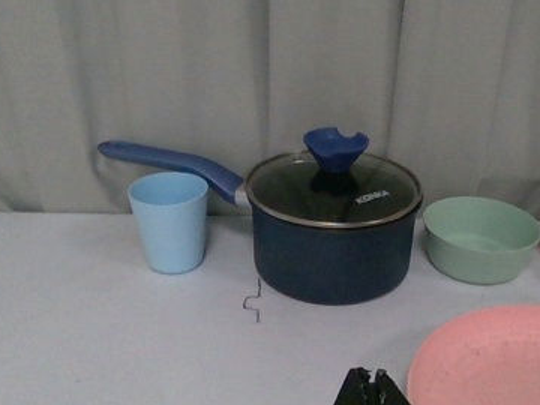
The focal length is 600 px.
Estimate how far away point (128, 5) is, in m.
0.55
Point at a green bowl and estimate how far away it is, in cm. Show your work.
Pixel: (479, 257)
Edge pixels: (426, 240), (539, 240)
Span in the image = 539 - 426 = 113 px
Actual span ≈ 11.2 cm
Depth = focal length · actual span / span in the image = 600 · 11.2 / 113 = 59.5 cm
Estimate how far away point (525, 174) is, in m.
0.68
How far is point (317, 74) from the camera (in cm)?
59.1
